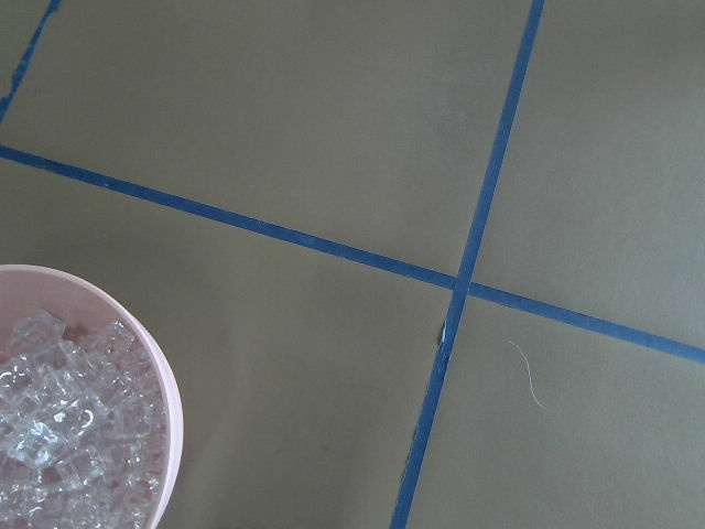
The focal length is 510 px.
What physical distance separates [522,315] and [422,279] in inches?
3.04

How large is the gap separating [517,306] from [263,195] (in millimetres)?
210

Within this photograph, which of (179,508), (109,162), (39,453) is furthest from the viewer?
(109,162)

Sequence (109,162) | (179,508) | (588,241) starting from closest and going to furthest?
1. (179,508)
2. (588,241)
3. (109,162)

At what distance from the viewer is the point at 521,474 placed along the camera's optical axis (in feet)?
1.143

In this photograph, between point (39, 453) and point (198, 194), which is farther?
point (198, 194)

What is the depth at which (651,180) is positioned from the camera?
392 mm

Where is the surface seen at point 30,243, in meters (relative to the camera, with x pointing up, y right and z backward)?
(0.015, -0.252, -0.396)

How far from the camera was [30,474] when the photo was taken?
305 millimetres

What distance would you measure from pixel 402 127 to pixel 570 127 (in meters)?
0.132

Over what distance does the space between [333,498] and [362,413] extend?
0.060 metres

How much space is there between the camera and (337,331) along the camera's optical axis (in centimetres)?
37.4

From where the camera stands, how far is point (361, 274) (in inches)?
15.05

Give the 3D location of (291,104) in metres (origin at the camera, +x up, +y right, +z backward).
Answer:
(0.129, -0.051, -0.415)

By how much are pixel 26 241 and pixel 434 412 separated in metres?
0.337

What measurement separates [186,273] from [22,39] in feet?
0.859

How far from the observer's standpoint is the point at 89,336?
34.1cm

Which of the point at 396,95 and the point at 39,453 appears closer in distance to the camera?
the point at 39,453

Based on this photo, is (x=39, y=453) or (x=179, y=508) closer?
(x=39, y=453)

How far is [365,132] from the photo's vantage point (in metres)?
0.408

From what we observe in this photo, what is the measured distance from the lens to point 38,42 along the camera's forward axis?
1.430 feet

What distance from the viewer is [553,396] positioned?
35.9 cm

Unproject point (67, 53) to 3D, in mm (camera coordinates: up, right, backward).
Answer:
(178, -244, -432)
